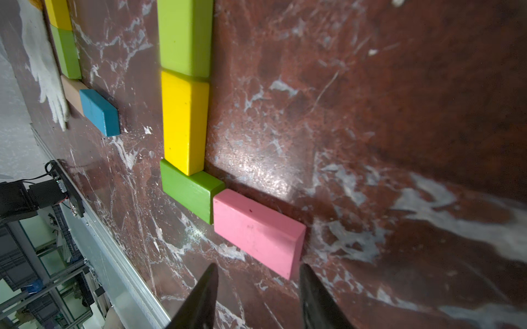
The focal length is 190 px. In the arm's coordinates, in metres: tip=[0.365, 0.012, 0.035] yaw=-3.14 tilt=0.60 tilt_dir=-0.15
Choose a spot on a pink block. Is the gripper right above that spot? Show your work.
Pink block: at (258, 236)
Going straight down, the gripper lands at: (272, 251)
Error right in the picture ~ -0.010 m
Error up in the picture ~ 0.005 m
Picture right, in the arm's axes = (cos(yaw), sin(yaw)) = (cos(-3.14), sin(-3.14)) = (-1.000, -0.002)
Picture up, in the arm's axes = (-sin(yaw), cos(yaw)) = (0.002, -1.000)
Move = error right * picture right + error up * picture up = -0.010 * (-1.000, -0.002) + 0.005 * (0.002, -1.000) = (0.010, -0.005) m
Goal = tip + move = (0.365, 0.012) + (0.010, -0.005) = (0.375, 0.007) m
Distance to move = sqrt(0.010**2 + (-0.005)**2) = 0.011 m
Lined up (within 0.02 m)? 0.011 < 0.02, so yes
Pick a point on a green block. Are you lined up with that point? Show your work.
Green block: at (191, 191)
Going straight down, the gripper lands at: (272, 251)
Error right in the picture ~ -0.070 m
Error up in the picture ~ 0.014 m
Picture right, in the arm's axes = (cos(yaw), sin(yaw)) = (cos(-3.14), sin(-3.14)) = (-1.000, -0.002)
Picture up, in the arm's axes = (-sin(yaw), cos(yaw)) = (0.002, -1.000)
Move = error right * picture right + error up * picture up = -0.070 * (-1.000, -0.002) + 0.014 * (0.002, -1.000) = (0.070, -0.014) m
Goal = tip + move = (0.365, 0.012) + (0.070, -0.014) = (0.435, -0.002) m
Distance to move = sqrt(0.070**2 + (-0.014)**2) = 0.071 m
Lined up (within 0.02 m)? 0.071 >= 0.02, so no
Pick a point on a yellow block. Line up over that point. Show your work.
Yellow block: at (184, 122)
Going straight down, the gripper lands at: (272, 251)
Error right in the picture ~ -0.068 m
Error up in the picture ~ 0.061 m
Picture right, in the arm's axes = (cos(yaw), sin(yaw)) = (cos(-3.14), sin(-3.14)) = (-1.000, -0.002)
Picture up, in the arm's axes = (-sin(yaw), cos(yaw)) = (0.002, -1.000)
Move = error right * picture right + error up * picture up = -0.068 * (-1.000, -0.002) + 0.061 * (0.002, -1.000) = (0.068, -0.061) m
Goal = tip + move = (0.365, 0.012) + (0.068, -0.061) = (0.433, -0.049) m
Distance to move = sqrt(0.068**2 + (-0.061)**2) = 0.091 m
Lined up to begin with (within 0.02 m)? 0.091 >= 0.02, so no
